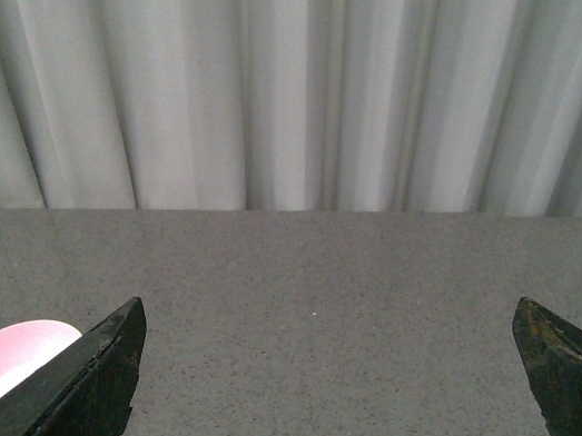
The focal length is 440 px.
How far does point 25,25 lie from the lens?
0.54 m

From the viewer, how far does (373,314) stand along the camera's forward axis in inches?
20.13

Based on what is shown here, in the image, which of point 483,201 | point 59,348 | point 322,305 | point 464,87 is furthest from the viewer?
point 483,201

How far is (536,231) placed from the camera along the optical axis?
67.0 centimetres

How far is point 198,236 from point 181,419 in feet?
0.96

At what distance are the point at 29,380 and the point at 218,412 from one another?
1.192ft

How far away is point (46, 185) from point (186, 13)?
14.35 inches

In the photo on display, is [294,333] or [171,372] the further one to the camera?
[294,333]

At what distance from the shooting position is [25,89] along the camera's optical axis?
61.0 cm

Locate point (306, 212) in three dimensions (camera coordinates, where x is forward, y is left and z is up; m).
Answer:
(0.707, -0.025, 0.008)

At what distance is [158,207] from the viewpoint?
2.379 ft

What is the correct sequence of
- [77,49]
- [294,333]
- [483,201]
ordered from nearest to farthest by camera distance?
[294,333] → [77,49] → [483,201]

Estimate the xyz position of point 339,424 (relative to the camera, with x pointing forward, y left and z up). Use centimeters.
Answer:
(39.5, -4.3, -18.3)

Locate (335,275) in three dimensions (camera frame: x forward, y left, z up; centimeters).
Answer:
(57.2, -5.7, -7.3)

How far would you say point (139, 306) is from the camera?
0.10 meters

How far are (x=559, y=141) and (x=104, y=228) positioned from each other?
69.0 centimetres

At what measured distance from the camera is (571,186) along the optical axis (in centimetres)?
72.6

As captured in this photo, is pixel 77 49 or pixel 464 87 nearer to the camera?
pixel 77 49

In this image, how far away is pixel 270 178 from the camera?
2.330 ft

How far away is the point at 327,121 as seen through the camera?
2.194 ft

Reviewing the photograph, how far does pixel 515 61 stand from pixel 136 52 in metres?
0.53

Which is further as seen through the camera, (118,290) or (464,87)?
(464,87)

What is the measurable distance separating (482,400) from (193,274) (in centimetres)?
35.6
